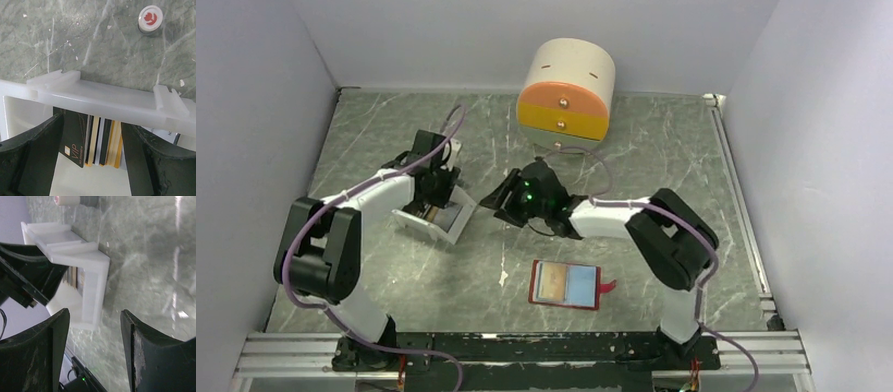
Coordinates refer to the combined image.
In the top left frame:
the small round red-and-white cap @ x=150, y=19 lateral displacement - right 1.2 inches
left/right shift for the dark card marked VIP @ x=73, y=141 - left 1.2 inches
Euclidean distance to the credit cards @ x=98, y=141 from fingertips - 1.4 inches
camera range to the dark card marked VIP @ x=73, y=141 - 7.2 inches
